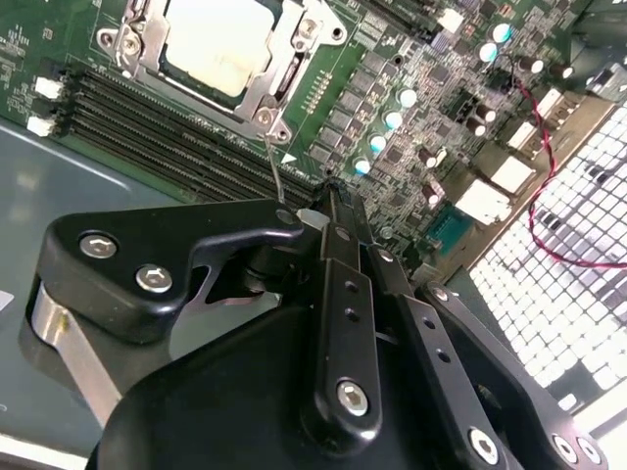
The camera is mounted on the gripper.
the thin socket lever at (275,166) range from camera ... 0.21 metres
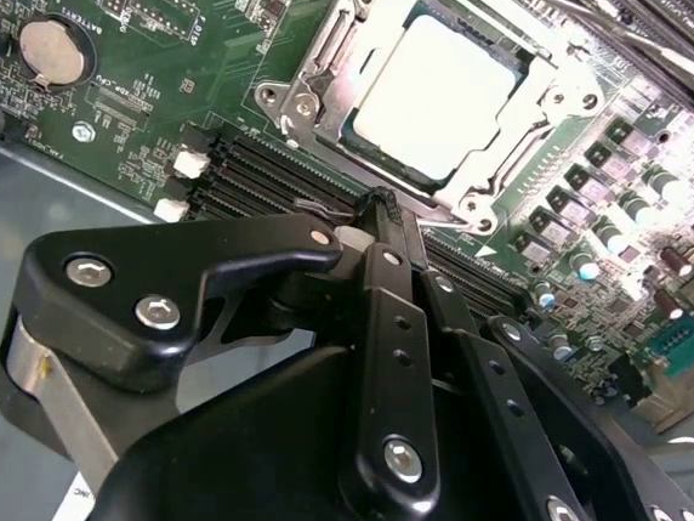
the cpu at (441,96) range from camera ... 0.16 metres
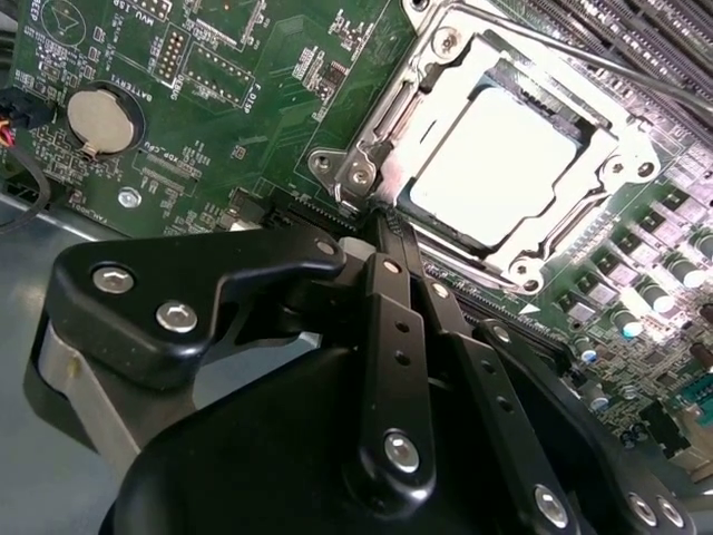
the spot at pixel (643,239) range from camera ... 0.16 metres
